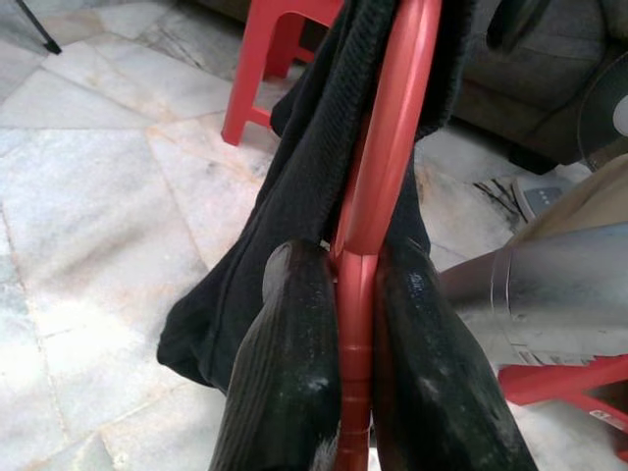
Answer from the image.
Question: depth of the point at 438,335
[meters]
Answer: Around 0.061m

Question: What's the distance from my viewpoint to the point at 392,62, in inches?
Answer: Around 2.7in

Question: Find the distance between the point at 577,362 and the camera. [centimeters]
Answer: Around 29.6cm

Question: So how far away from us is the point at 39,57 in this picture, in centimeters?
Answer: Around 101.3cm

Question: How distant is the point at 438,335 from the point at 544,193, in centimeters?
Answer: Around 129.0cm

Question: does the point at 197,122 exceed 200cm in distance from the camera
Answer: No

